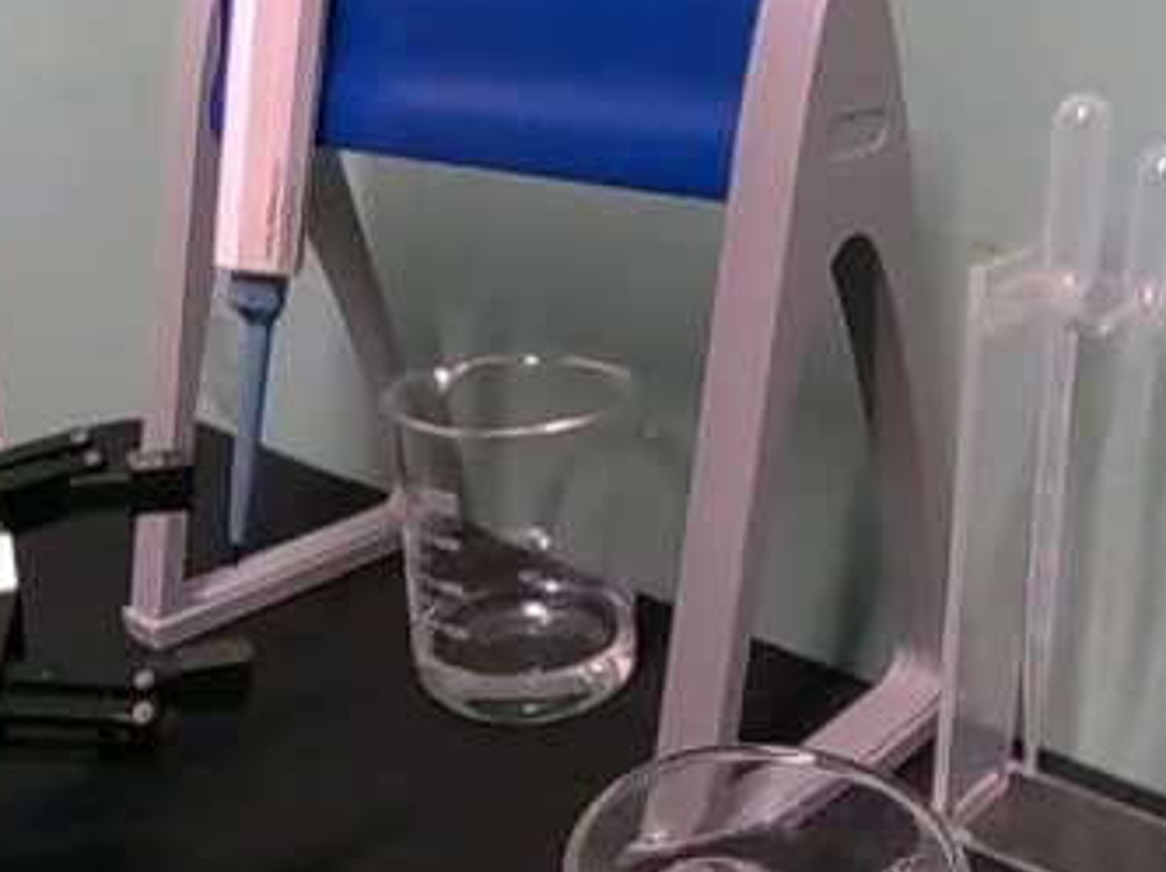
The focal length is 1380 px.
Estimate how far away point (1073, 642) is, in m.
0.470
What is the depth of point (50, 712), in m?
0.323
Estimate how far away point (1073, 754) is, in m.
0.484
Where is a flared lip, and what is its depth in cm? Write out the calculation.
Pixel: (604, 372)
Endpoints: (383, 397), (632, 397)
Size in the image = 632 - 383 = 249 px
Physical size ≈ 9.1 cm
Depth = focal length · physical size / size in the image = 1380 · 9.1 / 249 = 50.4 cm
